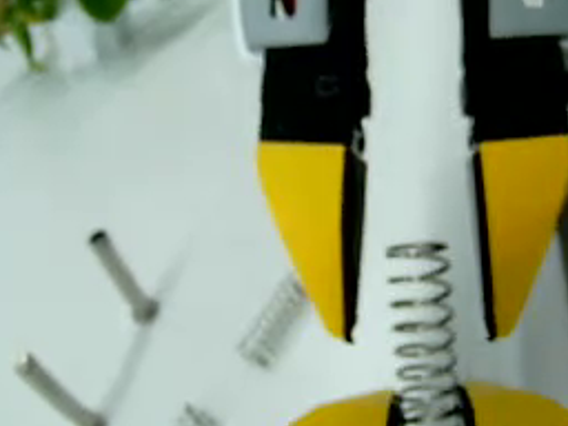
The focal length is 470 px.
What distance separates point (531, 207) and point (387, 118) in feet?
0.89

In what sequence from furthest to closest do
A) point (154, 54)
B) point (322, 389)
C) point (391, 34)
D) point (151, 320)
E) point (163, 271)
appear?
1. point (154, 54)
2. point (391, 34)
3. point (163, 271)
4. point (151, 320)
5. point (322, 389)

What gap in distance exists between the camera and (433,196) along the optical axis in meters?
0.27

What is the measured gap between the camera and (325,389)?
197 mm

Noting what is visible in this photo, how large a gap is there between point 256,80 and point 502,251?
0.39 m

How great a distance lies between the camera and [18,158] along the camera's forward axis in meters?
0.45

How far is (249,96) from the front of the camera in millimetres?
425

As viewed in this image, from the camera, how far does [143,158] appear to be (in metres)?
0.38

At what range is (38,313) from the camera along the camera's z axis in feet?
0.90

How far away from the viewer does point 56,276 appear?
0.969 feet

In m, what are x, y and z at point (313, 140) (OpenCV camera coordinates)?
(0.006, -0.015, 0.100)

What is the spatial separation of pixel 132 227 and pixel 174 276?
0.06m

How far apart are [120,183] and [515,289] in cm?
32.7

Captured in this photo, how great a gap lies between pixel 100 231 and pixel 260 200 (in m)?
0.12

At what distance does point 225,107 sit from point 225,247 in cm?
17.7

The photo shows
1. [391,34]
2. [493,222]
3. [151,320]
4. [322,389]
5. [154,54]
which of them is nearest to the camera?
[493,222]

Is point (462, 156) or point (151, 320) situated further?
point (462, 156)

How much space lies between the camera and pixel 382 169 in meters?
0.30

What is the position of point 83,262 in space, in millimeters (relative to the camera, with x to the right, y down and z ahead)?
(-139, 35, 300)

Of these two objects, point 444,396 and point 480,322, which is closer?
point 444,396

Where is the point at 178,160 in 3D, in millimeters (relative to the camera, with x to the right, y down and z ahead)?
(-84, -39, 366)

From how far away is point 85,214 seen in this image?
0.34m

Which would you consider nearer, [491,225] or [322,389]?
[491,225]
